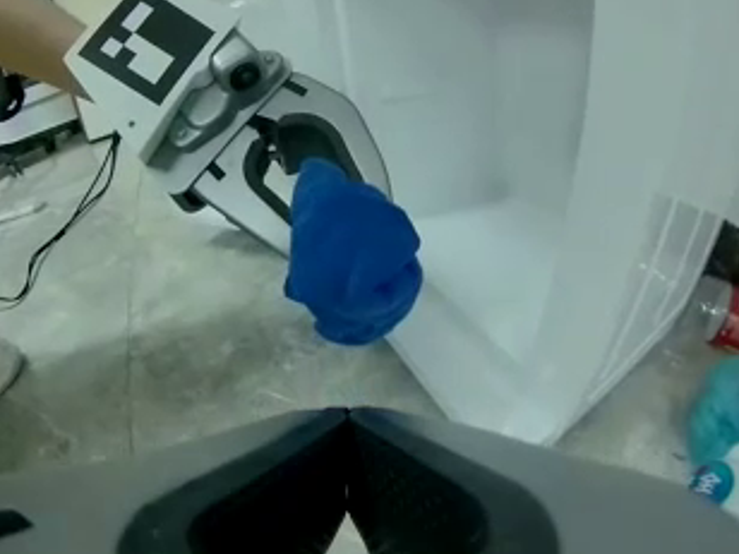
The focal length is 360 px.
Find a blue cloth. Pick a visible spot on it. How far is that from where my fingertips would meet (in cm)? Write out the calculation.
Where the fingertips would meet: at (318, 407), depth ≈ 10.7 cm
Blue cloth: at (353, 272), depth ≈ 16.2 cm
Ahead = object depth - fingertip depth = 16.2 - 10.7 = 5.5 cm
Right of the fingertips ≈ 1.3 cm
Down from the fingertips ≈ -3.7 cm
Straight-line distance = √(ahead² + right² + down²) = √(5.5² + 1.3² + (-3.7)²) = 6.8 cm
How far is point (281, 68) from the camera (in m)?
0.20
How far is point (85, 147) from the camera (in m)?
1.50
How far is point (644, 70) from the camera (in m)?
0.10
